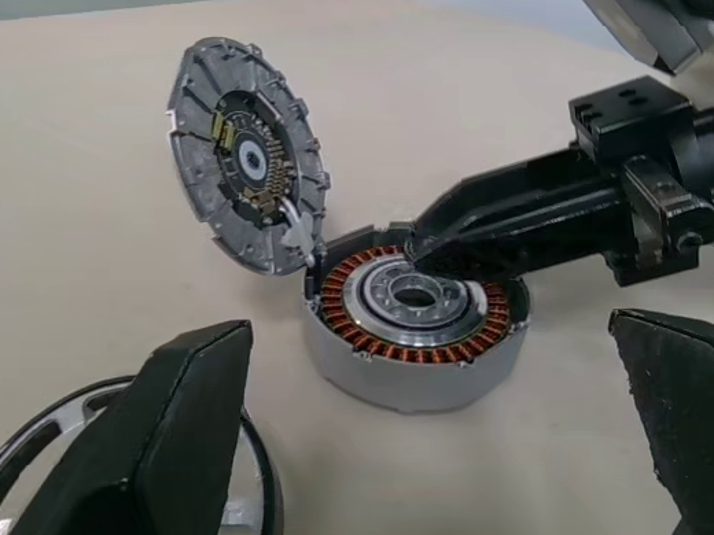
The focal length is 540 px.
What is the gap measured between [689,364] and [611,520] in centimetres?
10.6

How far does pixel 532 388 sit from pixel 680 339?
0.402ft

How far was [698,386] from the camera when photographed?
7.6 centimetres

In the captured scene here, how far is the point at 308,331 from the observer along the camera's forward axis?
19.3 centimetres

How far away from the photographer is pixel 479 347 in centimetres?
18.5

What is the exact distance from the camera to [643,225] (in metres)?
0.17

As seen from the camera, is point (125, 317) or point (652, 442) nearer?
point (652, 442)

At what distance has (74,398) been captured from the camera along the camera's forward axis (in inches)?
6.00

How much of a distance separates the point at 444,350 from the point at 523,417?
3.8cm

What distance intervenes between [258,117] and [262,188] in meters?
0.03

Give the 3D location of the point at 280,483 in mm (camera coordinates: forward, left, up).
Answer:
(160, 22, -64)

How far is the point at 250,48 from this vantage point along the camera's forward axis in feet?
0.67

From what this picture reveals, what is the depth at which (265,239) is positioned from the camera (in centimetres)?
19.1

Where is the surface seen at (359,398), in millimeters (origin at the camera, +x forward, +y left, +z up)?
(188, -1, -46)

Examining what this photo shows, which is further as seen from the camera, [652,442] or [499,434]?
[499,434]

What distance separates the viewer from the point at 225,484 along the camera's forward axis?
8.6cm

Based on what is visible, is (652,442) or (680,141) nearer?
(652,442)
